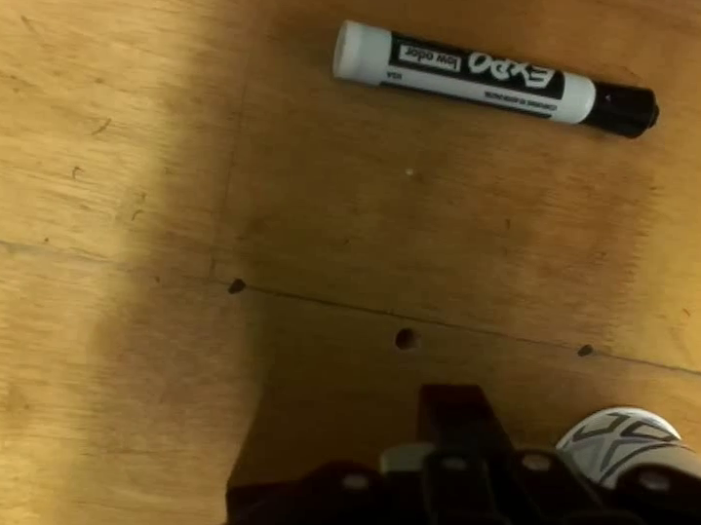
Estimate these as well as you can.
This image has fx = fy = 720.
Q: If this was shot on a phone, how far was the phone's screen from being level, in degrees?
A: approx. 16°
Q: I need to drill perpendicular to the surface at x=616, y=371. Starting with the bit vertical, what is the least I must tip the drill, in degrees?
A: approx. 0°
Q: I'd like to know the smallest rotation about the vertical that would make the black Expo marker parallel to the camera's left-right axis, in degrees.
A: approx. 11°
